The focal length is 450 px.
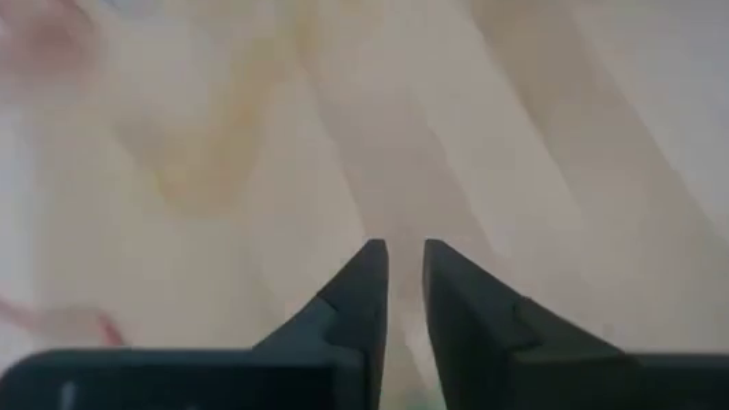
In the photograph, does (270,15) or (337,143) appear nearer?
(337,143)

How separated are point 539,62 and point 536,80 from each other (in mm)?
11

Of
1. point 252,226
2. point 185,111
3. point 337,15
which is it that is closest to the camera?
point 252,226

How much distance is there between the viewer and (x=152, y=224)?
191 mm

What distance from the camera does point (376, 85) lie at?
0.707 ft

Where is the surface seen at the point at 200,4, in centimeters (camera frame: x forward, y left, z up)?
(23.6, 8.8, 10.8)

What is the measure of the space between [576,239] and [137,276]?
0.601 ft

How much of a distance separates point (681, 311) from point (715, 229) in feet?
0.14

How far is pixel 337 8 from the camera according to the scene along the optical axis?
0.23 meters

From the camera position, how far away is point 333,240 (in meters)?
0.19

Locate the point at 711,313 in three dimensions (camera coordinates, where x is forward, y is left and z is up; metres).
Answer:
(0.175, -0.137, -0.043)

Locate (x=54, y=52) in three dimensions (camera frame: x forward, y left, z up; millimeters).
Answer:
(226, 161, 79)

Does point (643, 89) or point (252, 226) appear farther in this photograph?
point (643, 89)

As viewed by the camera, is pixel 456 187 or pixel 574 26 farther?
pixel 574 26

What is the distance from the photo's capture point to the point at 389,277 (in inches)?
7.16

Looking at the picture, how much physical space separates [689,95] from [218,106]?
22.6 centimetres

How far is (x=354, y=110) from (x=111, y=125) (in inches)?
4.57

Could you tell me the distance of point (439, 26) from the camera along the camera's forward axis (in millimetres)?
228

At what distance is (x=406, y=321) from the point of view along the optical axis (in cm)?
17.6

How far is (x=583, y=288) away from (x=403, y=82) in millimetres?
121

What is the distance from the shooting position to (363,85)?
21.6 cm

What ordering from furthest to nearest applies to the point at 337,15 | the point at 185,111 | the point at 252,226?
the point at 337,15 → the point at 185,111 → the point at 252,226

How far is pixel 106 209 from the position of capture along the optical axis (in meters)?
0.19
